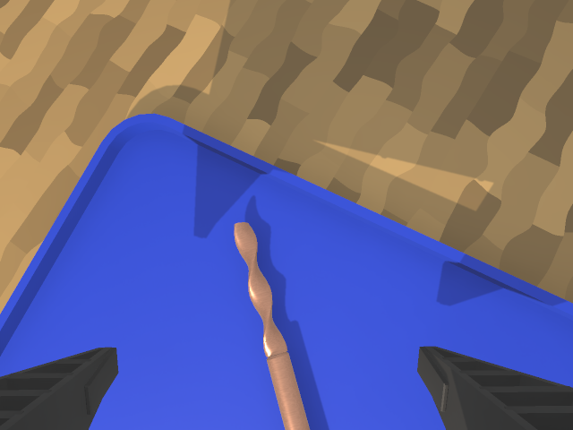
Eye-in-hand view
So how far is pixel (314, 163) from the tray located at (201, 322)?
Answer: Around 7.5 centimeters, point to point.
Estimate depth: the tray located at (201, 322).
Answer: Looks like 14.8 centimeters.
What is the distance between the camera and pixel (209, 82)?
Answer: Estimated at 17.1 centimeters.
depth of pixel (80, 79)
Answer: About 17.9 centimeters from the camera.
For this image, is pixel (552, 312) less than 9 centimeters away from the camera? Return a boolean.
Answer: false
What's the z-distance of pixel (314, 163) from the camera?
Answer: I'd estimate 15.8 centimeters.
